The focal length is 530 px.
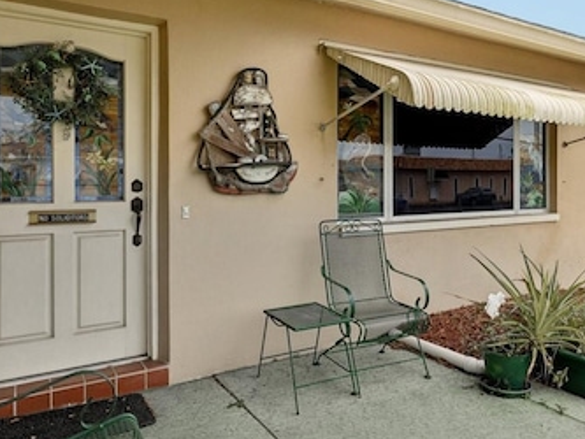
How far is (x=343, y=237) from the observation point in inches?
187

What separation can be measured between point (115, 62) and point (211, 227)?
1440 millimetres

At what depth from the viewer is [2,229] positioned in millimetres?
3877

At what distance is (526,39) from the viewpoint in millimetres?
5824

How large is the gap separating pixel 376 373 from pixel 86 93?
3093 mm

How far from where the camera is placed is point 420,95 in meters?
3.96

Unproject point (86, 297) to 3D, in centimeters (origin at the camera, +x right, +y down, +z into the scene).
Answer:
(-151, 59, 411)

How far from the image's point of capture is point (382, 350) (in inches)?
188

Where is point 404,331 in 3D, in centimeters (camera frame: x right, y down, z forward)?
(91, 90, 411)

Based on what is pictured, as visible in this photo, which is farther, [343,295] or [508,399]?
[343,295]

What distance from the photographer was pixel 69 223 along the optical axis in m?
4.04

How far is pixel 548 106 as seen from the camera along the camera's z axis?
189 inches

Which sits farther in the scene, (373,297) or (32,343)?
(373,297)

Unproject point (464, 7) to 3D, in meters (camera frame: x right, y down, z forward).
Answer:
(1.78, -2.16, 5.29)

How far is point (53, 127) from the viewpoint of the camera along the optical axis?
158 inches

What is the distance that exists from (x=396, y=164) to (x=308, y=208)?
4.09 feet

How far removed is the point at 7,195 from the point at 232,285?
1.71 metres

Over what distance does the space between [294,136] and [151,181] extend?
1.25 metres

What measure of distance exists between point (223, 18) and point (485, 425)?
3606 mm

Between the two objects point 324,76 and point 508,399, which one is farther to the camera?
point 324,76

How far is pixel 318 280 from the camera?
15.7ft
